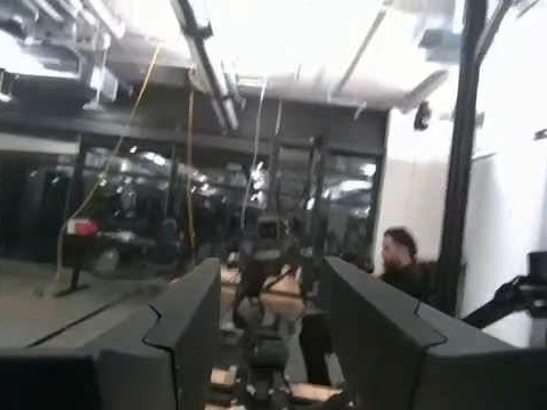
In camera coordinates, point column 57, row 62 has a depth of 12 feet.
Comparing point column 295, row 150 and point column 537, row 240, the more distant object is point column 295, row 150.
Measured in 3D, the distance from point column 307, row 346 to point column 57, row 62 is 12 feet.
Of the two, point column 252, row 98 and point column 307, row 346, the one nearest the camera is point column 307, row 346.
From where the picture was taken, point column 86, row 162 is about 16 feet away.
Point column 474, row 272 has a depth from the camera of 16 feet.
